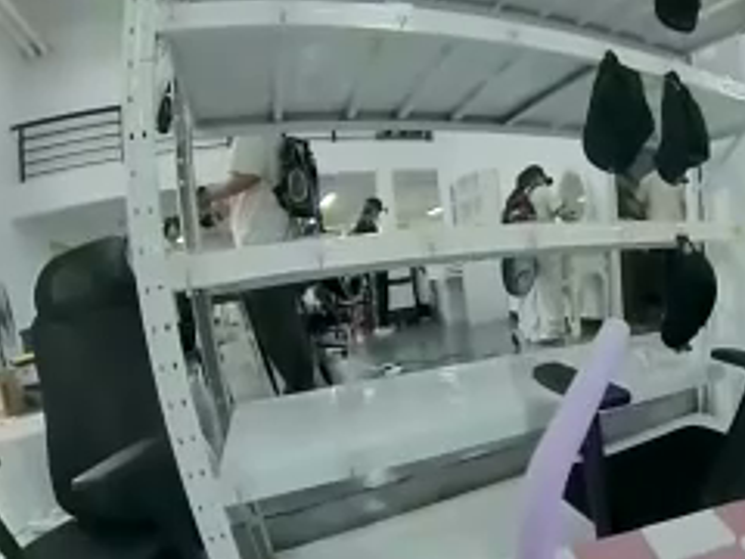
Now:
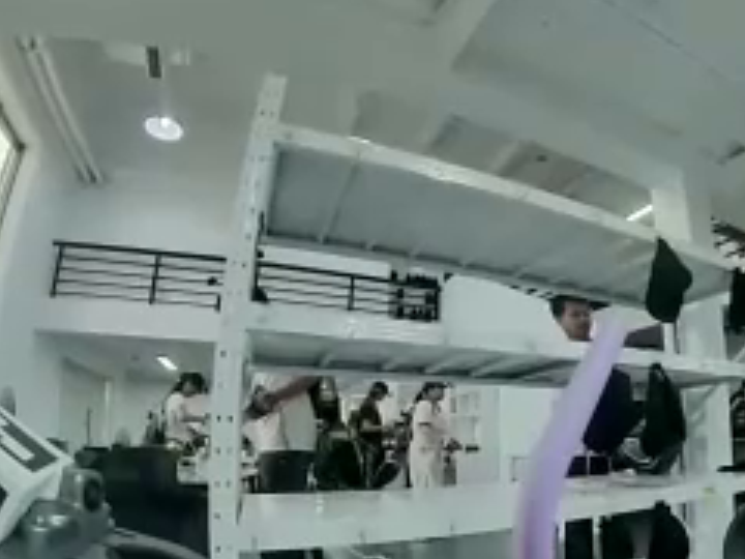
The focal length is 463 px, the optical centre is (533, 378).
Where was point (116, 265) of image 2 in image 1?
[81, 132]
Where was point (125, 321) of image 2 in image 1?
[102, 185]
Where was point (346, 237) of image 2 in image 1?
out of view
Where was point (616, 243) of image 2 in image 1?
out of view
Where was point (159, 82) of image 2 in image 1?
out of view
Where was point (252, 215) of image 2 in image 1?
out of view
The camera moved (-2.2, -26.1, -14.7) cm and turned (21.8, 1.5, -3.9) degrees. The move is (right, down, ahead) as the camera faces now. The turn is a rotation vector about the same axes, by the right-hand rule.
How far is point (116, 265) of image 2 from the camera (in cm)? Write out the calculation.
In image 1: (81, 132)
Lens distortion: too large to triangulate
Depth ≈ 485.9 cm
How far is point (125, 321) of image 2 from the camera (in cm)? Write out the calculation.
In image 1: (102, 185)
Lens distortion: too large to triangulate
Depth ≈ 489.3 cm
